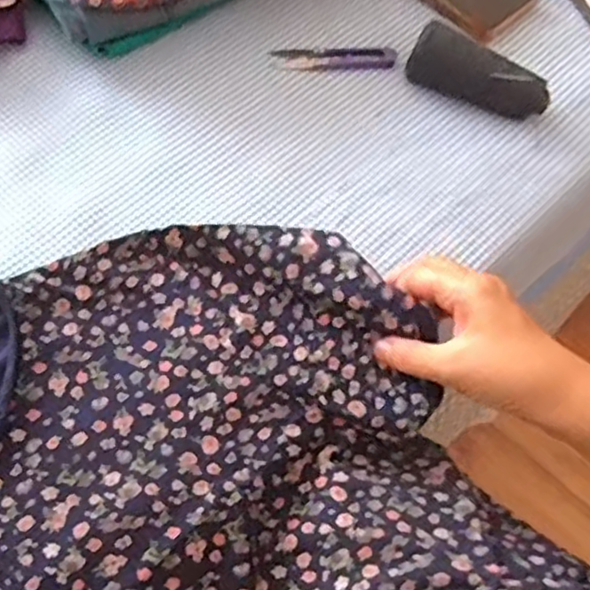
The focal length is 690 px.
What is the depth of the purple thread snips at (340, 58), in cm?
56.2
